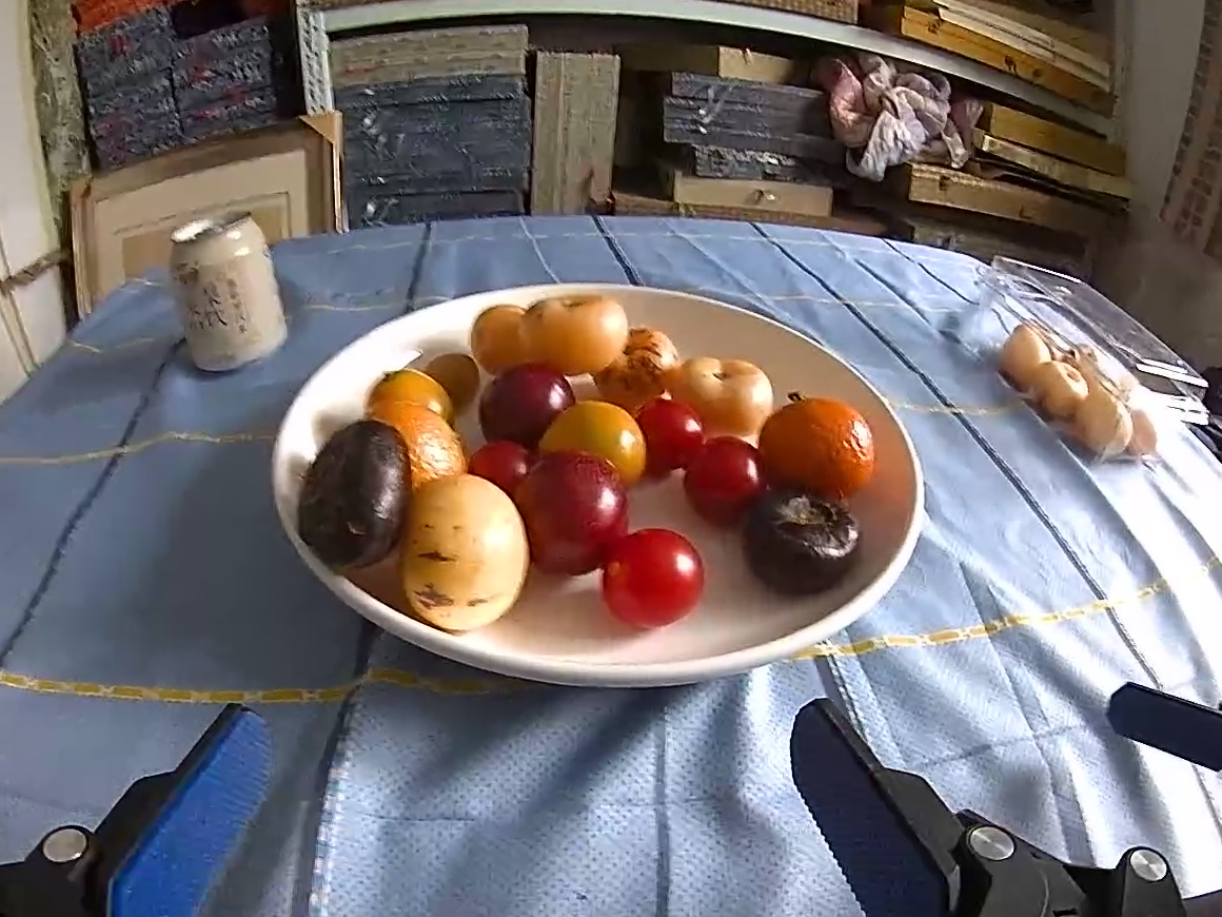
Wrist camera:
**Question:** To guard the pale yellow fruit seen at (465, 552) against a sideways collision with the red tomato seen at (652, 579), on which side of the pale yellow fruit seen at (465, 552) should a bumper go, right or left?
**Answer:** Right

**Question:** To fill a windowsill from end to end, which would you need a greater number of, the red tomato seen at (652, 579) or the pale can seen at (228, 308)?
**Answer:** The red tomato

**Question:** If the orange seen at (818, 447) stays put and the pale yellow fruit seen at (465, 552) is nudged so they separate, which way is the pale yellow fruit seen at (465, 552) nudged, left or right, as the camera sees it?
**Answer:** Left

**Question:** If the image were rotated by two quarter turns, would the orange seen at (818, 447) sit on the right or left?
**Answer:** Left

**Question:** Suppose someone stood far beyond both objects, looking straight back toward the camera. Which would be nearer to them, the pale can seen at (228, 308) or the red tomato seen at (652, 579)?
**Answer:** The pale can

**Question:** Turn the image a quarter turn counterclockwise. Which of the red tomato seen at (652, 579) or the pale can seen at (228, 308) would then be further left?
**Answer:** The pale can

